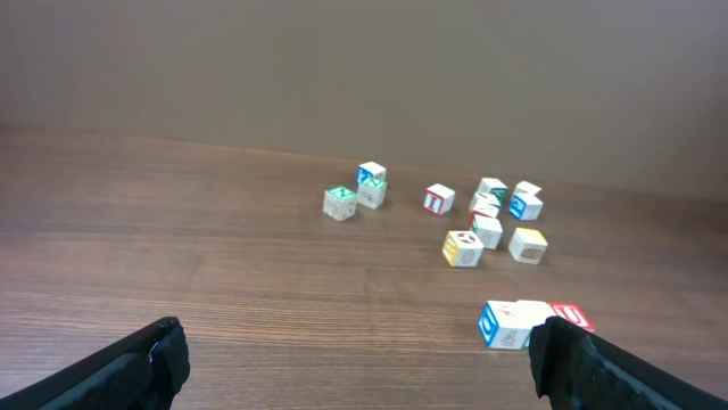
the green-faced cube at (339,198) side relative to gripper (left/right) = left
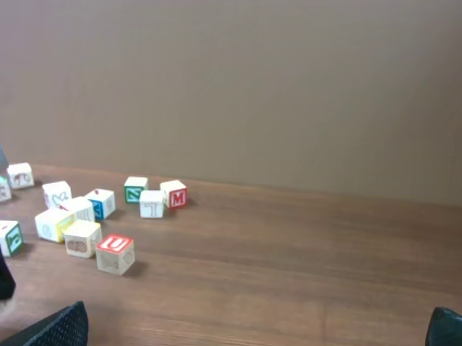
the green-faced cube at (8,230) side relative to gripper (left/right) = left
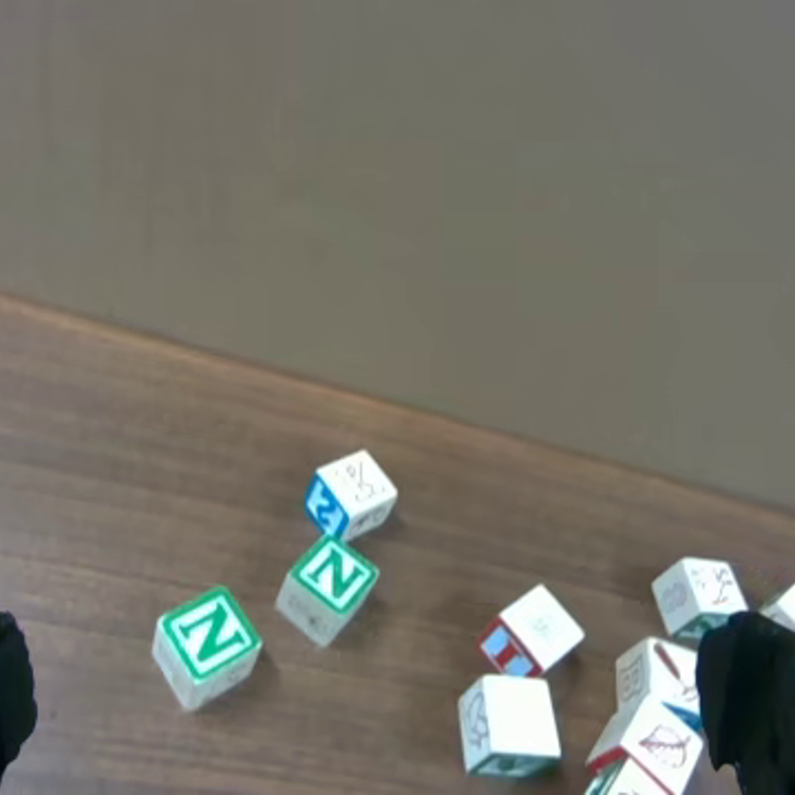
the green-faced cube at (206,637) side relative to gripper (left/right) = left
